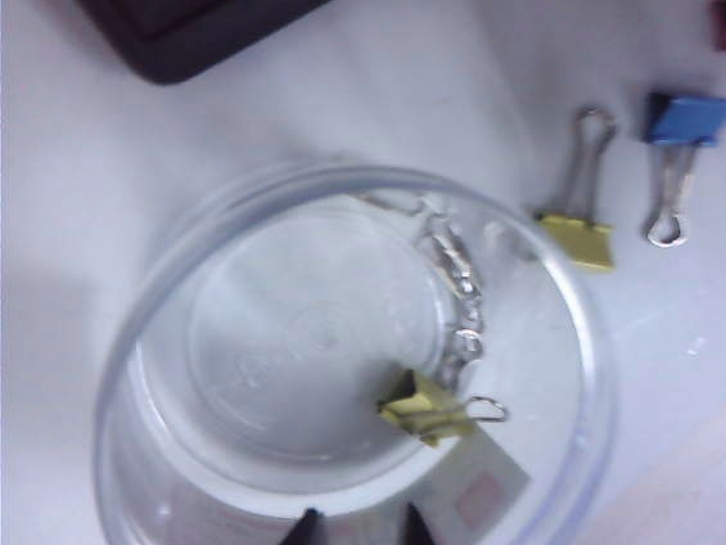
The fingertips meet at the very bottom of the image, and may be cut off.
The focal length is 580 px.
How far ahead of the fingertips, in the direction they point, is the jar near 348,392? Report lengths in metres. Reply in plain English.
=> To be level with the jar near 348,392, the gripper must still advance 0.073 metres.
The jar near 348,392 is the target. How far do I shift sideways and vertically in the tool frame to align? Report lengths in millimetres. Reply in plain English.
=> In the tool frame, pointing the fingers straight at the jar near 348,392 calls for a shift of 13 millimetres to the left and 32 millimetres down.
